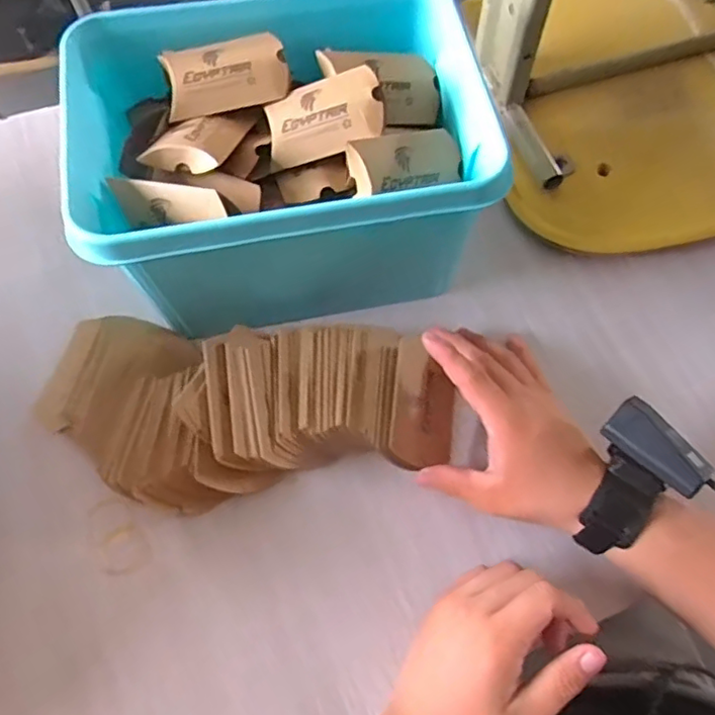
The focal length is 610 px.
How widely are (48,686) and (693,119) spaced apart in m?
0.687

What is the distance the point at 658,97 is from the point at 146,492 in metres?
0.542

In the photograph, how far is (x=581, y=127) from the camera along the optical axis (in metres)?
0.558

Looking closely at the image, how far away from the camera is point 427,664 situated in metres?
0.357

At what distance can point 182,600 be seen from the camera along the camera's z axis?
0.424m

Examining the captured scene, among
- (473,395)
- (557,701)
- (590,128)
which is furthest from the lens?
(590,128)

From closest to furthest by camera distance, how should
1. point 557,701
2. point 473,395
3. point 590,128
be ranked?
point 557,701, point 473,395, point 590,128

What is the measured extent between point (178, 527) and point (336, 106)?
31.3cm

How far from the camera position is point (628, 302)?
0.510 meters

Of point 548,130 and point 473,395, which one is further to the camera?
point 548,130

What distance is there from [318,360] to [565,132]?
0.328 meters

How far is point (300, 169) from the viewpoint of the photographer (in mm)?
433

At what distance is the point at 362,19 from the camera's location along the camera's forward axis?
467 mm

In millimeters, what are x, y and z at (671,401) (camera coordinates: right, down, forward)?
(252, 36, 475)

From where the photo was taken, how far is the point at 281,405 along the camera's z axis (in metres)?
0.438

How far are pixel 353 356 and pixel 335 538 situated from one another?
0.133 meters

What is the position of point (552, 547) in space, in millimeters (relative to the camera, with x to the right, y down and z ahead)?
(145, 141, 440)

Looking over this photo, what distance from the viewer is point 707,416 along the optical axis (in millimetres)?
467

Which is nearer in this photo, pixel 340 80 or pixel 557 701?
pixel 557 701

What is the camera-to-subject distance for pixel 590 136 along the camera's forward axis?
1.822 feet

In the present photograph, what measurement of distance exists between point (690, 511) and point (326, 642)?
258 millimetres

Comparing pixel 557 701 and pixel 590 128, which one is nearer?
pixel 557 701

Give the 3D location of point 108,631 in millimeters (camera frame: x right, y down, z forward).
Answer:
(-169, 187, 423)
